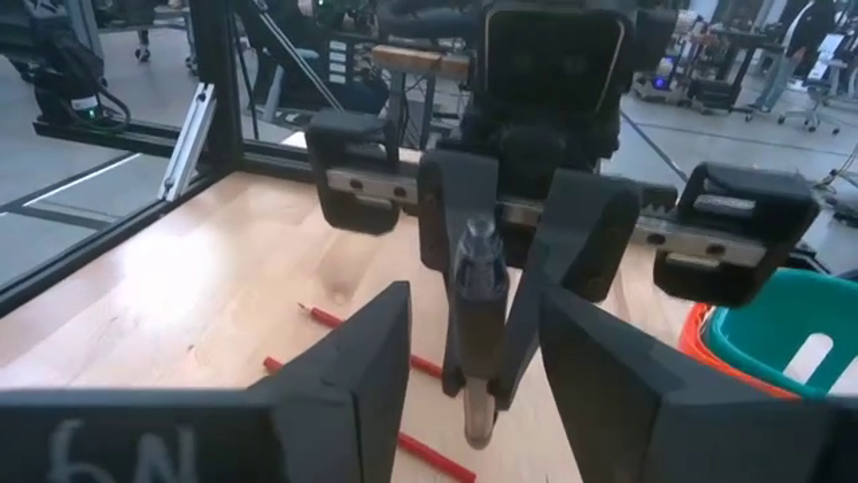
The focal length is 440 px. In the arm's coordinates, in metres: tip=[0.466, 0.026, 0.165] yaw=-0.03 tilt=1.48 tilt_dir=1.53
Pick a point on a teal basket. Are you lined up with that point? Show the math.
Teal basket: at (784, 337)
Spot straight below the gripper: (463, 352)
Error right in the picture ≈ 0.261 m
Error up in the picture ≈ 0.162 m
Picture right, in the arm's axes = (cos(yaw), sin(yaw)) = (cos(-0.03), sin(-0.03)) = (1.000, -0.030)
Picture up, in the arm's axes = (-sin(yaw), cos(yaw)) = (0.030, 1.000)
Move = error right * picture right + error up * picture up = 0.261 * (1.000, -0.030) + 0.162 * (0.030, 1.000) = (0.266, 0.154) m
New position = tip + move = (0.466, 0.026) + (0.266, 0.154) = (0.732, 0.180) m
Distance to move = sqrt(0.266^2 + 0.154^2) = 0.307 m
Lined up (within 0.02 m)? 0.307 >= 0.02, so no
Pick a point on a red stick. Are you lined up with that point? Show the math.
Red stick: at (412, 447)
Spot straight below the gripper: (463, 352)
Error right in the picture ≈ -0.001 m
Error up in the picture ≈ 0.091 m (as if seen from straight overhead; perspective puts the point's pixel below the landing spot)
Picture right, in the arm's axes = (cos(yaw), sin(yaw)) = (cos(-0.03), sin(-0.03)) = (1.000, -0.030)
Picture up, in the arm's axes = (-sin(yaw), cos(yaw)) = (0.030, 1.000)
Move = error right * picture right + error up * picture up = -0.001 * (1.000, -0.030) + 0.091 * (0.030, 1.000) = (0.002, 0.091) m
New position = tip + move = (0.466, 0.026) + (0.002, 0.091) = (0.468, 0.117) m
Distance to move = sqrt(0.002^2 + 0.091^2) = 0.091 m
Lined up (within 0.02 m)? 0.091 >= 0.02, so no
